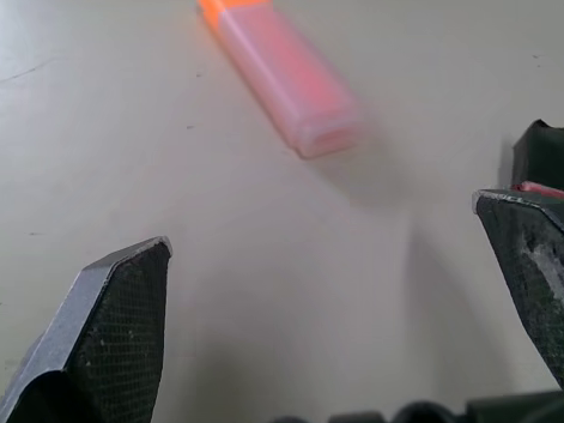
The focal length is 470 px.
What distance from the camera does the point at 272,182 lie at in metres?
0.149

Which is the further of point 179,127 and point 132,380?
point 179,127

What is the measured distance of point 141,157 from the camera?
0.148 metres

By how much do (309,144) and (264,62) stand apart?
0.036 metres

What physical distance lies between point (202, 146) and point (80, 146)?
38 millimetres

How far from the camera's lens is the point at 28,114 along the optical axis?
0.152m

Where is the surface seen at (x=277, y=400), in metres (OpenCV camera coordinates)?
(-0.001, 0.042, 0.103)

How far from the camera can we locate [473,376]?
110mm

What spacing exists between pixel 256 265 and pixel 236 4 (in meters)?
0.110

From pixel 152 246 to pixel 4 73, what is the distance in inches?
4.47

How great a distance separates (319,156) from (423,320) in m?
0.063

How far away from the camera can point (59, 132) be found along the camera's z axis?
0.149 m

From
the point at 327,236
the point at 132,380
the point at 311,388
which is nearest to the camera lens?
the point at 132,380

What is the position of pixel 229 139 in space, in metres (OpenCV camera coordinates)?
(-0.018, -0.024, 0.159)

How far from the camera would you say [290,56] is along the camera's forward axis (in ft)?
0.548

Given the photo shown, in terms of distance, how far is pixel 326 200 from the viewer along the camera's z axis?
0.145 meters

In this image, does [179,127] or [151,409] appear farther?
[179,127]

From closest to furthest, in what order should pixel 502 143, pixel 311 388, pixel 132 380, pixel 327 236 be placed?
pixel 132 380 < pixel 311 388 < pixel 327 236 < pixel 502 143

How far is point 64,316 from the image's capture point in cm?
6.7

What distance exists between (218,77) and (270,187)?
0.058 m

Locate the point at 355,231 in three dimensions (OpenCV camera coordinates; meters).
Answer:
(0.021, 0.006, 0.138)

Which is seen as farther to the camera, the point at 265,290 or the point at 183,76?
the point at 183,76

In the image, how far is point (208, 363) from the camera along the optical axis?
4.17 inches
